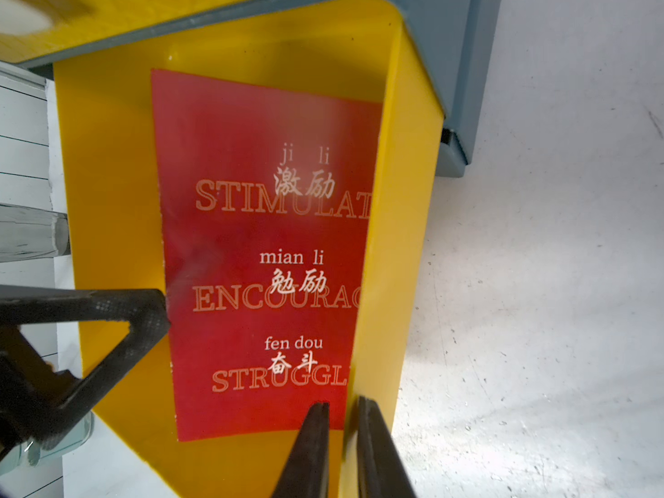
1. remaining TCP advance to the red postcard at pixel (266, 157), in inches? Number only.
2.2
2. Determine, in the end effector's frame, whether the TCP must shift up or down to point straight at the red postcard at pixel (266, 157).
up
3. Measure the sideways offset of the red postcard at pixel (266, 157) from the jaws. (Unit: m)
left 0.030
